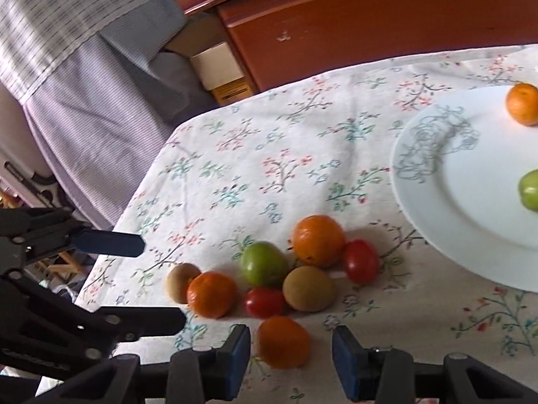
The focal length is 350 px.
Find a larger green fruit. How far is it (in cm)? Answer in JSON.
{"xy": [265, 267], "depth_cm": 21.1}
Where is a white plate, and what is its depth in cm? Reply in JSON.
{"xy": [460, 159], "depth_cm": 22.3}
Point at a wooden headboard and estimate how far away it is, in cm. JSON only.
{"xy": [327, 3], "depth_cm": 29.4}
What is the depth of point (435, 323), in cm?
16.8
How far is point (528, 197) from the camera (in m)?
0.17
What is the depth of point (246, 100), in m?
0.41
